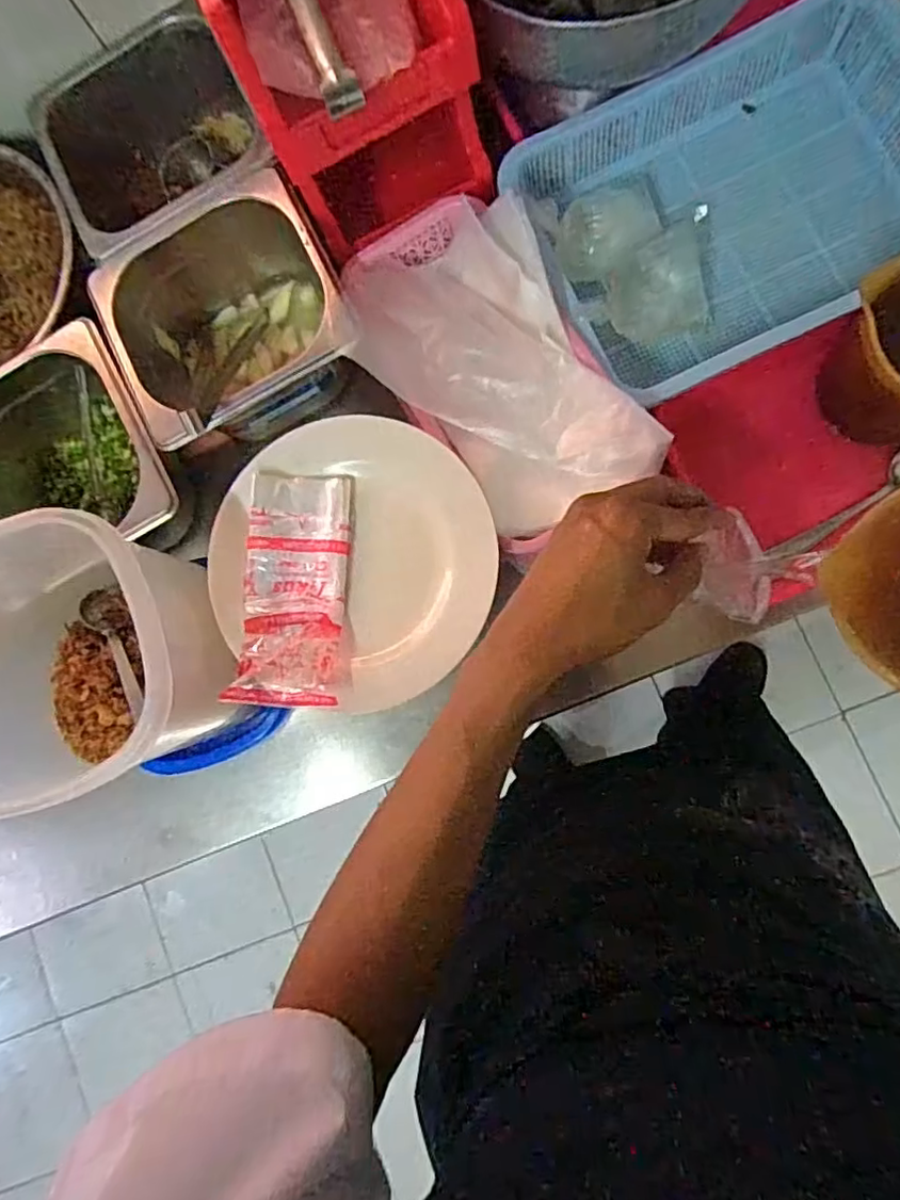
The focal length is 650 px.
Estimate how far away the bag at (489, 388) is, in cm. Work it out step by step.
Opposite edges: (404, 224), (580, 497)
Physical size ≈ 24.1 cm
Size in the image = √((580 − 404)² + (497 − 224)²) = 325 px
Depth = focal length × physical size / size in the image = 650 × 24.1 / 325 = 48.2 cm
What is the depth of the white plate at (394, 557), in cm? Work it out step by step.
Opposite edges: (354, 414), (352, 713)
Physical size ≈ 20.3 cm
Size in the image = √((354 − 352)² + (713 − 414)²) = 299 px
Depth = focal length × physical size / size in the image = 650 × 20.3 / 299 = 44.1 cm
